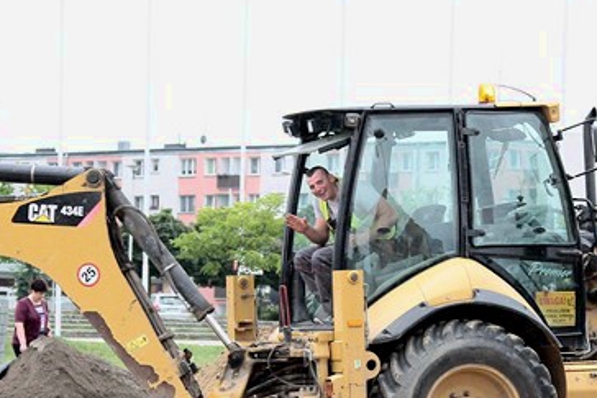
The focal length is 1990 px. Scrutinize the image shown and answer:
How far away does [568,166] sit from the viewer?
16.1 m

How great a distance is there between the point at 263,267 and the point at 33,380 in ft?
171

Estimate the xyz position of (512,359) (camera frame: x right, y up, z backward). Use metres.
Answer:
(1.63, -1.22, -15.16)

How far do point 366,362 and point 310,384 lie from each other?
1.78 ft

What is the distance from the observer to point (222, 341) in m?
15.4

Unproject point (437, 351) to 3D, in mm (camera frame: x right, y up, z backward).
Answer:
(1048, -1153, -15025)

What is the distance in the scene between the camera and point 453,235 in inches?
613

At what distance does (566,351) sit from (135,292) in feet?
11.7

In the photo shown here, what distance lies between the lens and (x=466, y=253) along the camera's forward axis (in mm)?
15597

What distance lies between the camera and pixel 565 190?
1591 centimetres

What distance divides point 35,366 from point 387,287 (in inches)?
329

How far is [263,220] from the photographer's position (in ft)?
233

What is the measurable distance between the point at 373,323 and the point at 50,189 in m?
2.78

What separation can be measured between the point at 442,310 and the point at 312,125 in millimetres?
2052

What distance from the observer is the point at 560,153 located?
1596 centimetres

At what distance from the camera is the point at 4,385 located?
2274 cm

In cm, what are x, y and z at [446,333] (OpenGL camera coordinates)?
(113, -102, -1516)

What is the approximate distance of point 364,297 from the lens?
15.1m
